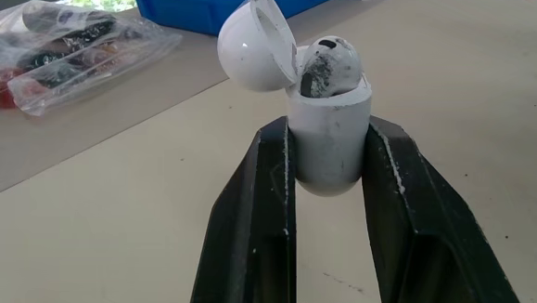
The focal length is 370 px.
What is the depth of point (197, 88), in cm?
34.2
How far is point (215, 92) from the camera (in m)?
0.333
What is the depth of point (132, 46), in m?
0.392
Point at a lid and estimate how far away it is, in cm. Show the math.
Position in the image: (256, 46)
Opposite edges: (237, 9), (277, 89)
Size in the image = √((277 − 237)² + (89 − 9)²) = 89 px
True size ≈ 1.9 cm
Depth = focal length × true size / size in the image = 370 × 1.9 / 89 = 7.9 cm
